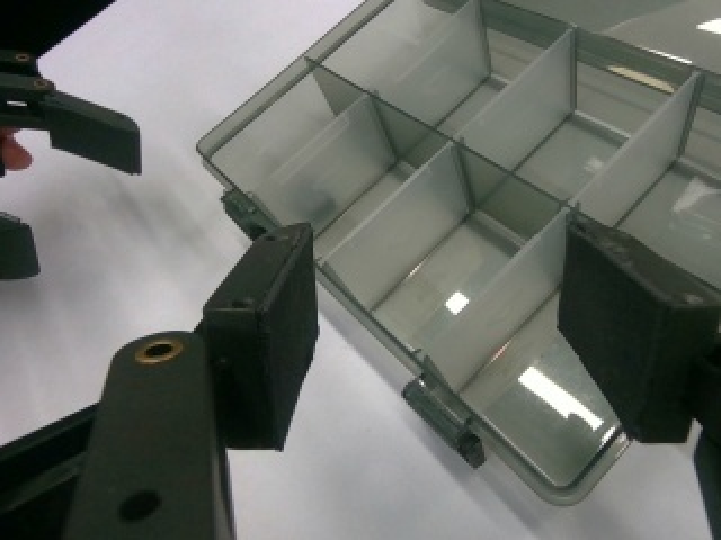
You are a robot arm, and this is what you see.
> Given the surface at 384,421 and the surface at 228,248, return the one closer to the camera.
The surface at 384,421
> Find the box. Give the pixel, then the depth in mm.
652,158, 158 millimetres
